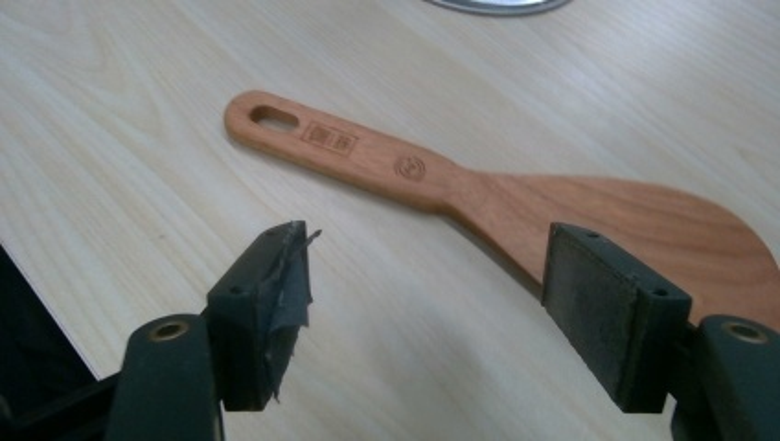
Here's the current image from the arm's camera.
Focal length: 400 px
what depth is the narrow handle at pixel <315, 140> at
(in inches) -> 6.2
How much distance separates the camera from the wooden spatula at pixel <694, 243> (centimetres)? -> 15.5
